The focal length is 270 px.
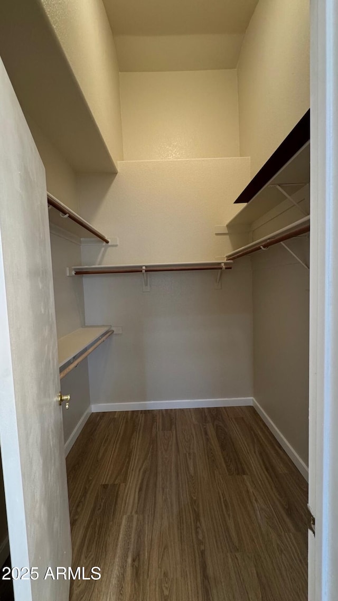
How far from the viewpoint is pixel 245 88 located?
7.91 feet

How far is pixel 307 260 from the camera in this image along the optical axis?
1.57m

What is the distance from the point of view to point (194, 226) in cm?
251

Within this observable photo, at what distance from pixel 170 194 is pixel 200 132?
0.77 meters

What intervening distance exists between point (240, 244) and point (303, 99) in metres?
1.23

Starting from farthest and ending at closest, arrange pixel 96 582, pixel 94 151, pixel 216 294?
pixel 216 294 > pixel 94 151 > pixel 96 582

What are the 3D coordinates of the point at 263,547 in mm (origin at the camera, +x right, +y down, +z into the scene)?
(438, 1147, 1256)

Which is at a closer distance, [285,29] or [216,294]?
[285,29]

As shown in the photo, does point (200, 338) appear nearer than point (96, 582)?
No

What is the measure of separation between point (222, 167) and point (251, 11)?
114 centimetres

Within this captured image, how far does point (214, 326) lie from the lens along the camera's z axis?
2.58 m

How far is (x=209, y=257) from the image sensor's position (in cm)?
255

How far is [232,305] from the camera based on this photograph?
2568 mm

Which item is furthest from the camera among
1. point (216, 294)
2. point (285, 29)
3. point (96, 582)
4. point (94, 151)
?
point (216, 294)

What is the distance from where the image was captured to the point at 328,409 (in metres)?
0.47

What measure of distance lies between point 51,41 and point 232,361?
249 cm

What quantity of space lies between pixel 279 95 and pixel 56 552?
253cm

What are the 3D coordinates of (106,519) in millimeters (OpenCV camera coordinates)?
(-331, 1161, 1431)

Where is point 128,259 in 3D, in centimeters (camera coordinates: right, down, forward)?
(-38, -38, 252)

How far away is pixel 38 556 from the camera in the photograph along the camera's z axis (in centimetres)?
68

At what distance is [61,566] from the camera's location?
938mm

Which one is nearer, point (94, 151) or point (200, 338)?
point (94, 151)

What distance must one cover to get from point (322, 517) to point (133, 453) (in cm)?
172
